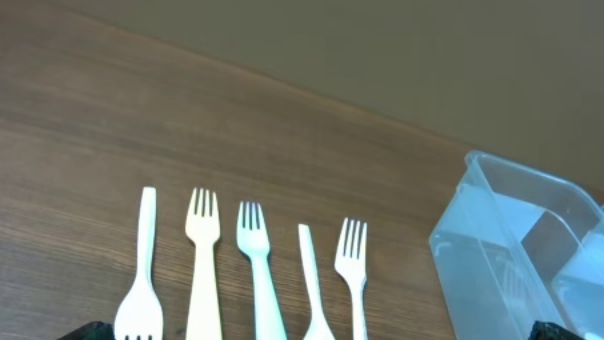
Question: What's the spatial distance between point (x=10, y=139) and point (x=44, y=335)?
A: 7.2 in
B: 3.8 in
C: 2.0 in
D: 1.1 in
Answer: A

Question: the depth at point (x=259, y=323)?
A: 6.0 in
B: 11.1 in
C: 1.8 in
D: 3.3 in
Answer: B

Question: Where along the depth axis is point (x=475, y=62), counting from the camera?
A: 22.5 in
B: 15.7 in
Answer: A

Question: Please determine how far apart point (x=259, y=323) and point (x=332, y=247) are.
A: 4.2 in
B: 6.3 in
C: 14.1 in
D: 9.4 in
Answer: A

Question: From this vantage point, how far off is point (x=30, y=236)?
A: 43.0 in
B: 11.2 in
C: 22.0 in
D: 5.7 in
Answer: B

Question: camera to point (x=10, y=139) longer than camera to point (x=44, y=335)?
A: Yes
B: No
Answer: A

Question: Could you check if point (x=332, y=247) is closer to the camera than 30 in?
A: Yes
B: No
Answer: A

